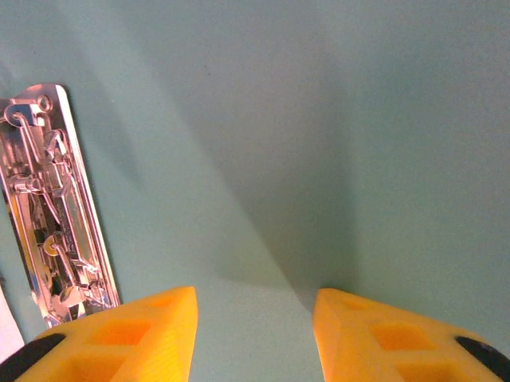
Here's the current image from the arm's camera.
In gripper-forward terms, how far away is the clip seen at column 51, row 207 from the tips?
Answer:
Roughly 3.3cm
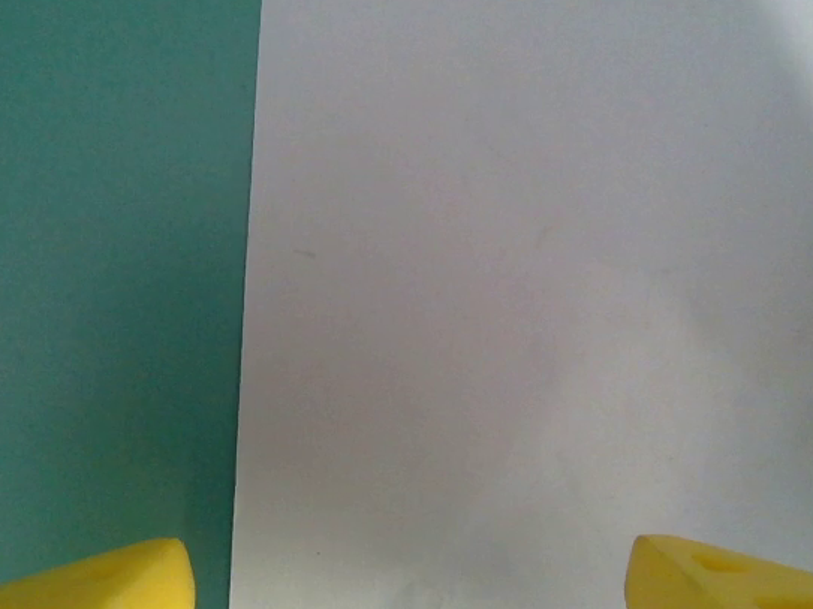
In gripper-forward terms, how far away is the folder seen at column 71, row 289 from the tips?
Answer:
Roughly 1.8cm
